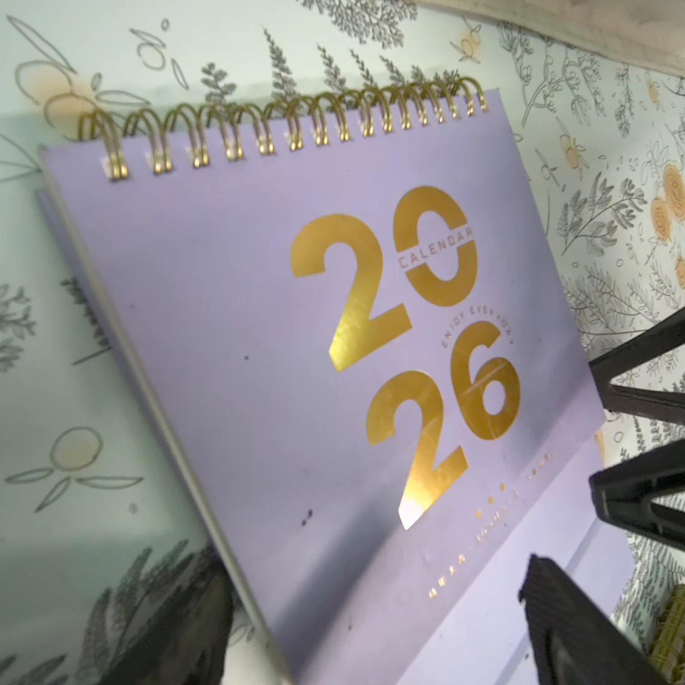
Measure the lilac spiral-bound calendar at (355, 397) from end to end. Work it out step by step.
True span: about 13.4 cm
Edges: (262, 122), (435, 631)
Span in pixels = sqrt((435 - 262)^2 + (631 - 122)^2) = 538 px
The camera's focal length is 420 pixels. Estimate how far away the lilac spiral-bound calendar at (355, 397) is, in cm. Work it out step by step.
Depth = focal length * true span / span in pixels = 420 * 13.4 / 538 = 10.5 cm
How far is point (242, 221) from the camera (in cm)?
9.5
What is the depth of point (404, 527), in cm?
11.2
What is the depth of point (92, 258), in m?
0.08
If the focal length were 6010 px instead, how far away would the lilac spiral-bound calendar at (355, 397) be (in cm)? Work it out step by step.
Depth = focal length * true span / span in pixels = 6010 * 13.4 / 538 = 149.7 cm
